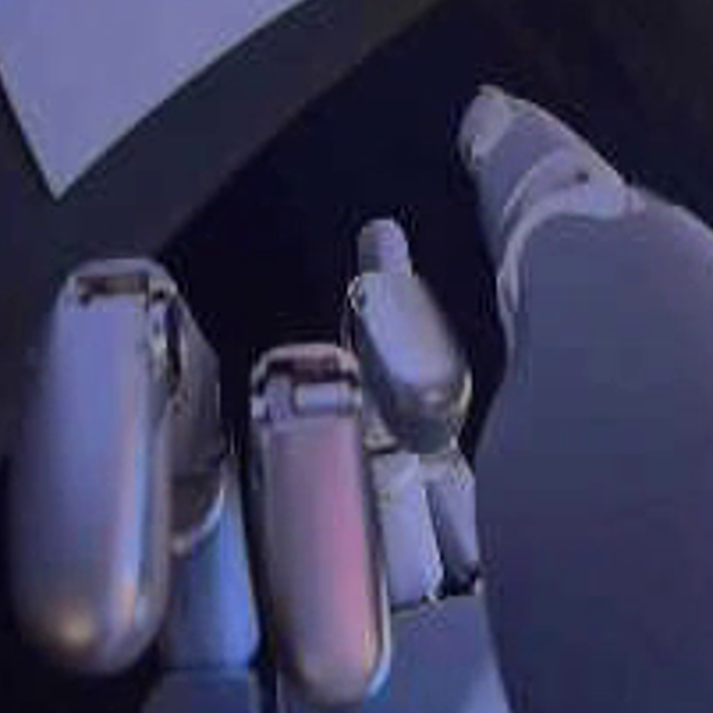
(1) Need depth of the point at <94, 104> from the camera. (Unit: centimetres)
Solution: 18.7 cm
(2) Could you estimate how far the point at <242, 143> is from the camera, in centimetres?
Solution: 33.0 cm
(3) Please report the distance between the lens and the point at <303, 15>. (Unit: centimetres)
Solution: 28.1 cm
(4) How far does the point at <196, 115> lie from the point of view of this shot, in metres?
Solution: 0.269 m
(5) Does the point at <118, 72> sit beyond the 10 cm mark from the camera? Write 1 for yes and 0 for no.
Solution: 1
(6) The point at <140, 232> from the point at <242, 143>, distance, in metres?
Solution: 0.088 m
